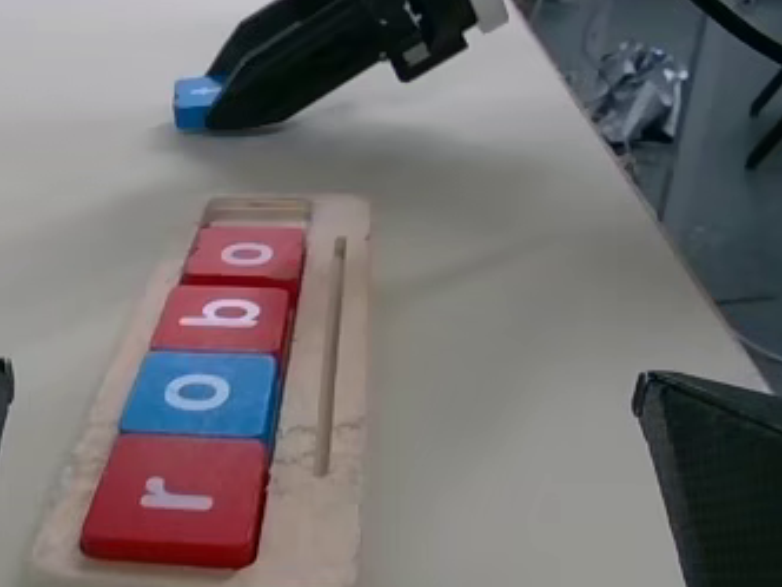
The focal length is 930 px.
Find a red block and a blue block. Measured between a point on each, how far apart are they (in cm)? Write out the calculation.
Red block: pixel (177, 500), depth: about 16.7 cm
Blue block: pixel (189, 394), depth: about 19.4 cm
Offset across the image: about 1.8 cm
Depth offset = 19.4 - 16.7 = 2.7 cm
Distance = sqrt(offset across the image^2 + depth offset^2) = sqrt(1.8^2 + 2.7^2) = 3.2 cm
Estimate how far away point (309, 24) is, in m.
0.326
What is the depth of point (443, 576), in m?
0.166
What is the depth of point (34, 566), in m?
0.161
